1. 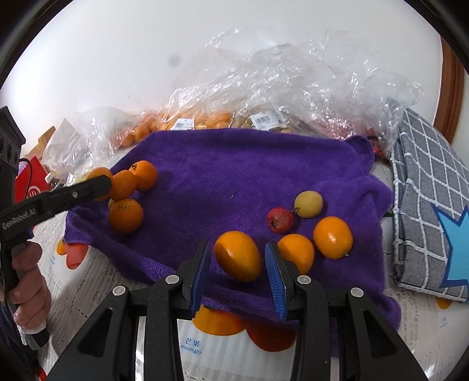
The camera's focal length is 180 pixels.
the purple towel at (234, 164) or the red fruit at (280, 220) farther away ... the purple towel
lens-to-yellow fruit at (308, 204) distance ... 15.5 cm
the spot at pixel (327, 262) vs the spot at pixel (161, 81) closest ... the spot at pixel (327, 262)
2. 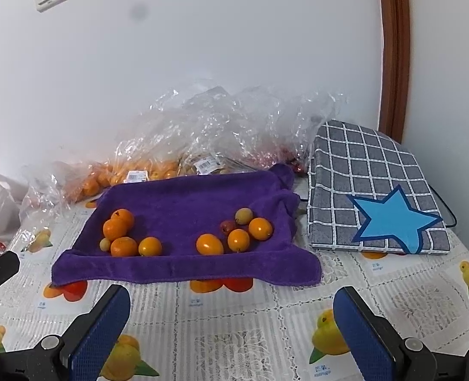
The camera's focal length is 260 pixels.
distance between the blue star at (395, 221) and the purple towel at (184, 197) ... 37.5 cm
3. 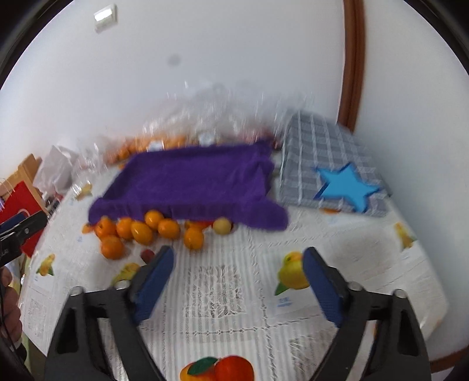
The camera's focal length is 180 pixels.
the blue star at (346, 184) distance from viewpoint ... 31.9 cm
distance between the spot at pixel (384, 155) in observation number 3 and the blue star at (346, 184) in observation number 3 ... 26.3 cm
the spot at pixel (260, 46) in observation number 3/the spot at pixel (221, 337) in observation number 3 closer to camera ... the spot at pixel (221, 337) in observation number 3
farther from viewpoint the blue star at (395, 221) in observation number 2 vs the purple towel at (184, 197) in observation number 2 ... the purple towel
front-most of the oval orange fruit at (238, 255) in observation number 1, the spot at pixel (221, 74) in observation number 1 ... the oval orange fruit at (238, 255) in observation number 1
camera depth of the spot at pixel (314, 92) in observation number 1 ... 24.3 cm
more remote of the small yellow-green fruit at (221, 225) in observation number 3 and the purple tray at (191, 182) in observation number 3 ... the purple tray
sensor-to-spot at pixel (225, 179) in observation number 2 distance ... 49.4 cm
